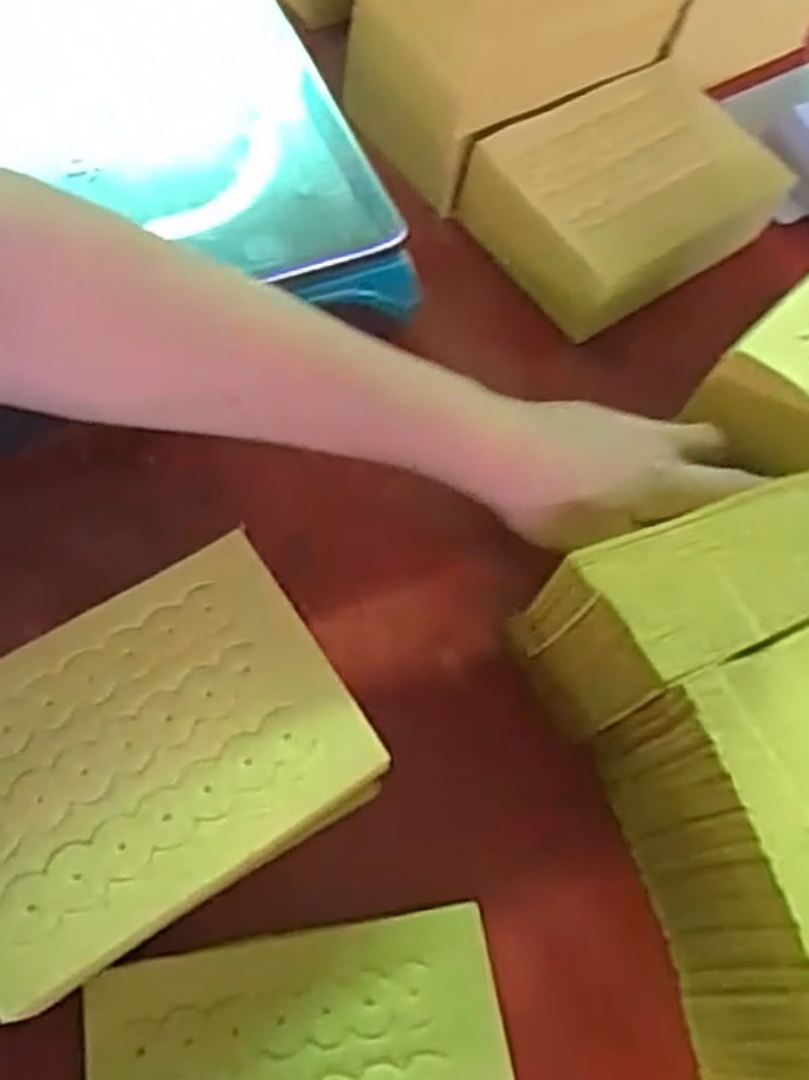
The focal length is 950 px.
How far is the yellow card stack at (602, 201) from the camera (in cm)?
58.2
